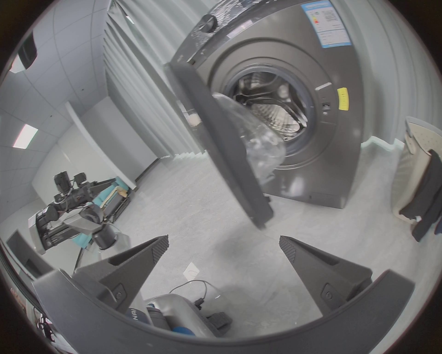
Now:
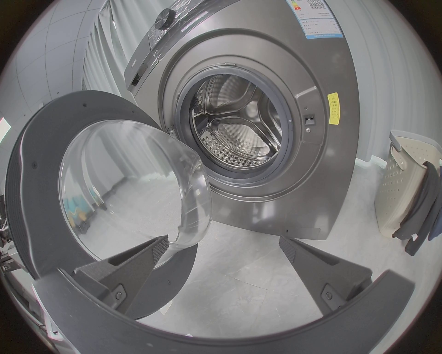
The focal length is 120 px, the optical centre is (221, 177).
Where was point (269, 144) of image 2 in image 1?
[298, 121]
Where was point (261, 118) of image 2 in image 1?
[292, 98]
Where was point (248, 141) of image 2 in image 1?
[279, 119]
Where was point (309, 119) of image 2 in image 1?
[326, 105]
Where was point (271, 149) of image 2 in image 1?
[300, 126]
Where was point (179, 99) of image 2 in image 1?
[226, 88]
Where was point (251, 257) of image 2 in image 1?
[279, 219]
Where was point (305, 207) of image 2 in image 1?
[324, 175]
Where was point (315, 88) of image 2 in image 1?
[330, 83]
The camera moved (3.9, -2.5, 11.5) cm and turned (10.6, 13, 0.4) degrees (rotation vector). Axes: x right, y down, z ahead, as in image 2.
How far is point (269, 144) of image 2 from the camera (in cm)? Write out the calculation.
Same point in image 1: (298, 121)
Lens distortion: too large to triangulate
Depth by eye ~ 52.1 cm
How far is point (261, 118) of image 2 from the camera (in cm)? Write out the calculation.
Same point in image 1: (292, 98)
Lens distortion: too large to triangulate
Depth by eye ~ 46.1 cm
